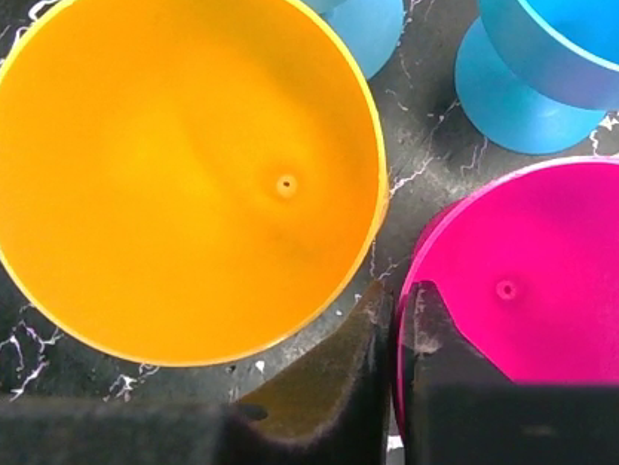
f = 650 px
Find the distance between the spot at 297,155 and the camera. Answer in meters. A rough figure will do. Number only.
0.24
Find the distance between the spot at 541,431 and the camera. Answer in meters. A rough figure will do. Number only.
0.03
Find the distance between the spot at 349,375 and the camera. Answer in meters. A rough figure will do. Number only.
0.09
